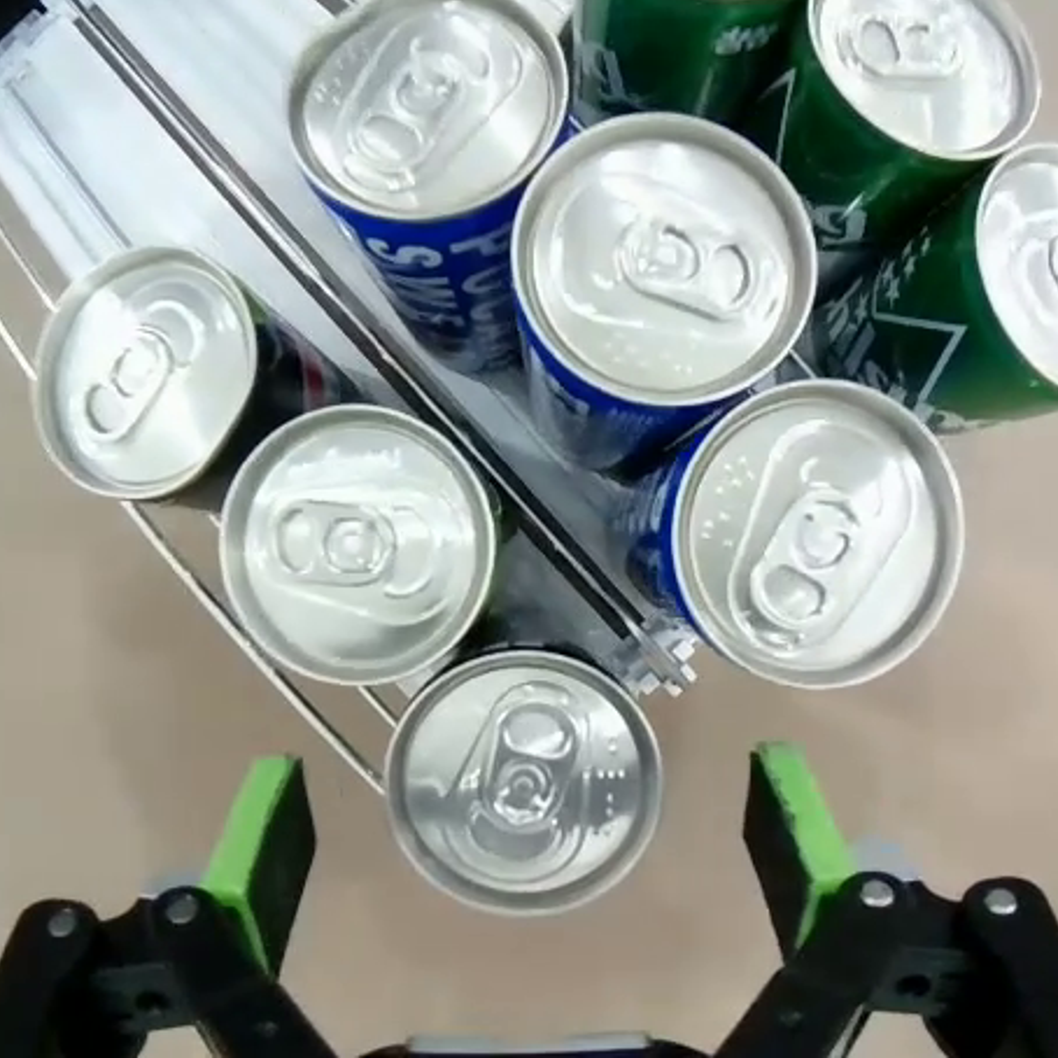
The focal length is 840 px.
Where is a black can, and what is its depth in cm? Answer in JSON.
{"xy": [520, 772], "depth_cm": 15.2}
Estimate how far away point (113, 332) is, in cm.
15.5
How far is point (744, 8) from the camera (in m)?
0.142
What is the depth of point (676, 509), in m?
0.135
